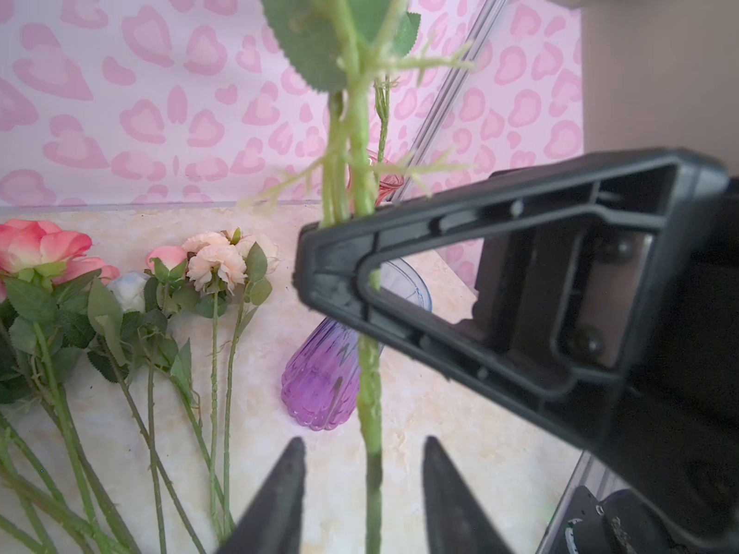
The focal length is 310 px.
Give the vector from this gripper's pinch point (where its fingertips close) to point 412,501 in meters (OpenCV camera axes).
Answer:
(0.057, 0.217, 0.302)

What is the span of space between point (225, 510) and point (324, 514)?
0.108 metres

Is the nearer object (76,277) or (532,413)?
(532,413)

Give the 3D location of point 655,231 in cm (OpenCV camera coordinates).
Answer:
(6.0, -0.9, 6.6)

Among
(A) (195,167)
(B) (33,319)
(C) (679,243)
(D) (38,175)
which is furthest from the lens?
(A) (195,167)

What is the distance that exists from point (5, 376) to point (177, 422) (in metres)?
0.153

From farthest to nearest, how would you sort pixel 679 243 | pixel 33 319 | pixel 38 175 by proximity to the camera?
pixel 38 175 → pixel 33 319 → pixel 679 243

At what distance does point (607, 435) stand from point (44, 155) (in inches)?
25.47

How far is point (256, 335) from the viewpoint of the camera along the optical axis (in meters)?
0.453

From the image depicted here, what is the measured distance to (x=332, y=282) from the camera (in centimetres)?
7.0

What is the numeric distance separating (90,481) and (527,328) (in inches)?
14.69

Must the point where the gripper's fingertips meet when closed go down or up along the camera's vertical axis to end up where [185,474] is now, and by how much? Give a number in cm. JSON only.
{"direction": "down", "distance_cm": 14.0}

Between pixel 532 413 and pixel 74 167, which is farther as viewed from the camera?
pixel 74 167

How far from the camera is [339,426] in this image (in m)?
0.419

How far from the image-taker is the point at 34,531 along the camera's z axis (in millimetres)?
248

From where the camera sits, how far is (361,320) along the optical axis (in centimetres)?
7.2

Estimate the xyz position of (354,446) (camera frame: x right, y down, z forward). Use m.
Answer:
(-0.020, 0.210, 0.410)

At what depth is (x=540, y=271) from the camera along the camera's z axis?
0.272ft

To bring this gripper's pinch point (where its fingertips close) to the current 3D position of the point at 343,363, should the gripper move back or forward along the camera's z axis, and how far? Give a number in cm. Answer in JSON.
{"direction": "forward", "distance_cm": 23.3}

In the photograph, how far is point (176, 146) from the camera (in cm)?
51.5

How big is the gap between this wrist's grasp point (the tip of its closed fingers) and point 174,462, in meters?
0.327

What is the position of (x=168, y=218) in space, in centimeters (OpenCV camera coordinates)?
(-34.7, -9.5, 52.6)

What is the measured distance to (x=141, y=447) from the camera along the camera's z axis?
1.024 feet

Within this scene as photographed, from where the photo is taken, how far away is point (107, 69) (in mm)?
403

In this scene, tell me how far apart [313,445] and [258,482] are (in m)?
0.074

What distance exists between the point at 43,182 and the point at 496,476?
785mm

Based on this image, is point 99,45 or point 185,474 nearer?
point 185,474
